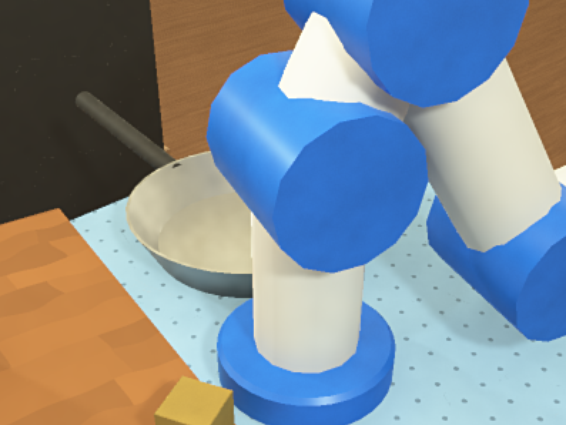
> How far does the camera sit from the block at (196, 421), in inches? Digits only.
19.4
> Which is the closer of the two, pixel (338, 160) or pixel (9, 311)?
pixel (338, 160)
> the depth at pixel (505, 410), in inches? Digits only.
21.9
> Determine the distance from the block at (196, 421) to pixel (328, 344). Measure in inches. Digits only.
4.3
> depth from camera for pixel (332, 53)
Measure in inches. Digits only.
17.3
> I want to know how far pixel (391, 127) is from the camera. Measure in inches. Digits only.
17.2
